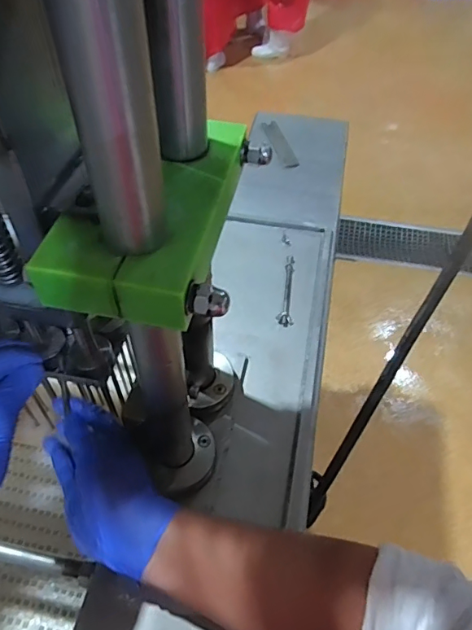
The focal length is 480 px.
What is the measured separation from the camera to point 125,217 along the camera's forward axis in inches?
9.67

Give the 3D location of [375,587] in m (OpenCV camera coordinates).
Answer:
(0.095, 0.184, 0.326)

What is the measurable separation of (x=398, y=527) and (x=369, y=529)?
0.092 metres

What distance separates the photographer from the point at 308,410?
0.537m

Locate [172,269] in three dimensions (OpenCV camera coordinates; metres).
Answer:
(-0.033, -0.023, 0.249)

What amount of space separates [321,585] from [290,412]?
0.707 feet

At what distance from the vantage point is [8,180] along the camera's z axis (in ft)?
0.846

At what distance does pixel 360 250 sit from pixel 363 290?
0.644 ft

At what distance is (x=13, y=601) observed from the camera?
56.1 centimetres

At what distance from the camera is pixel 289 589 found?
34.2 cm

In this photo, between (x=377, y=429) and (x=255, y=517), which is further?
(x=377, y=429)

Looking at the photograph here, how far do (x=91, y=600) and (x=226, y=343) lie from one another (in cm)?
29.6

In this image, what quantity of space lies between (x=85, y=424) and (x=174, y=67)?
1.058ft

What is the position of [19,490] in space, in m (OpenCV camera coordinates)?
(-0.288, 0.234, 0.643)

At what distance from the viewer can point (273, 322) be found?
0.624m

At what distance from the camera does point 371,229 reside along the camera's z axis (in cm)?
227.5

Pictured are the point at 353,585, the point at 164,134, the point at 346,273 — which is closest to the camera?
the point at 164,134

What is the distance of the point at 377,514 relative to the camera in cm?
142.4

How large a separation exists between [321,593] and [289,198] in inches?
23.89

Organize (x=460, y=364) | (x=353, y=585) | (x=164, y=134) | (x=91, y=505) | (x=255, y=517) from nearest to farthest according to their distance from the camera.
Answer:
(x=164, y=134) < (x=353, y=585) < (x=91, y=505) < (x=255, y=517) < (x=460, y=364)

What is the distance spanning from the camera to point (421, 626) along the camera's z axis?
1.006 ft

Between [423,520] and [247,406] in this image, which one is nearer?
[247,406]

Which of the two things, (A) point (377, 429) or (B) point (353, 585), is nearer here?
(B) point (353, 585)
